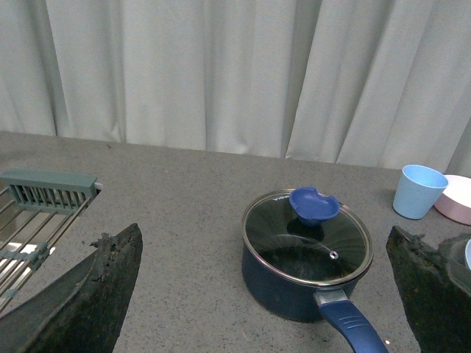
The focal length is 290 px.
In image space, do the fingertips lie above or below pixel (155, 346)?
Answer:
above
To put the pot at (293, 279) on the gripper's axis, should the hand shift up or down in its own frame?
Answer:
down
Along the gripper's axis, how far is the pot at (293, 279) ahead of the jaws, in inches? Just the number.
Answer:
5.7
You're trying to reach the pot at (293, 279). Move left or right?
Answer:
right
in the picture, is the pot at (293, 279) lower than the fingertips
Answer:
yes
